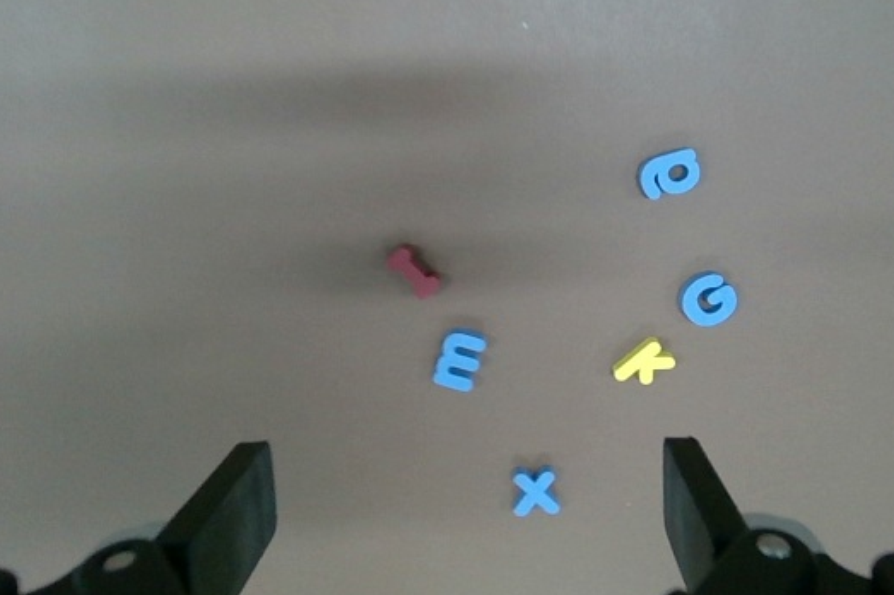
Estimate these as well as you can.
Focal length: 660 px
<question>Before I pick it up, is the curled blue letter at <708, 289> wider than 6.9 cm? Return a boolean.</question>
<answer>false</answer>
